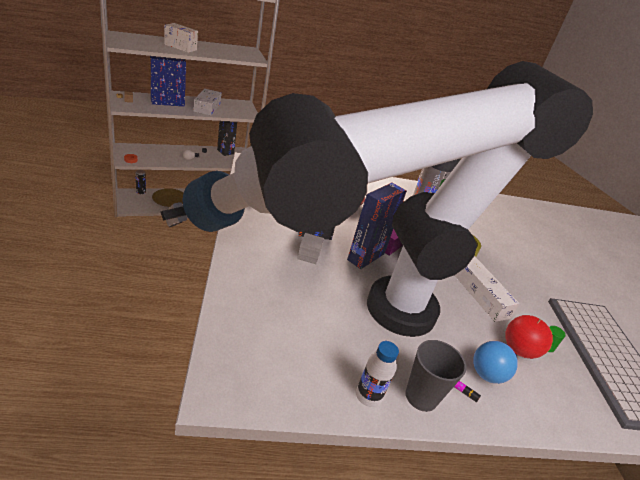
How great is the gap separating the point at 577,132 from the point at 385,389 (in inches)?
18.06

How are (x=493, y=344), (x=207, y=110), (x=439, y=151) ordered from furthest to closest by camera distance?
1. (x=207, y=110)
2. (x=493, y=344)
3. (x=439, y=151)

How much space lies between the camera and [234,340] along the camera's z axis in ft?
2.52

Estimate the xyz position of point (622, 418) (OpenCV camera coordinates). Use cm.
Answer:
(50.2, 29.6, 78.1)

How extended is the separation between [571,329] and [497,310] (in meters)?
0.16

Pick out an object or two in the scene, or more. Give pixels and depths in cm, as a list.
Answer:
- bottle (377, 374): 67.4 cm
- cube (310, 248): 94.6 cm

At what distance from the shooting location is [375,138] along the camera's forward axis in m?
0.49

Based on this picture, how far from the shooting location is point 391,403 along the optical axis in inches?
28.69

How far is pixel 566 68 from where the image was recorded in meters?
4.37

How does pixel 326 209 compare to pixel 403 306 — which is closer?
pixel 326 209

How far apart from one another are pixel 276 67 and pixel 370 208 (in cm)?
320.6

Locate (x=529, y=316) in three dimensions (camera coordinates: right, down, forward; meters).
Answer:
(0.381, 0.139, 0.857)

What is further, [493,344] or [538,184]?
[538,184]

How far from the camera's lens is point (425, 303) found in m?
0.85

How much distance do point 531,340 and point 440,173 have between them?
43.9 cm

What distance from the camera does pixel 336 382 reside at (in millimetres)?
740

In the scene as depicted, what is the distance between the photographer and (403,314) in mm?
845

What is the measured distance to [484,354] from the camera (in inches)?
30.58
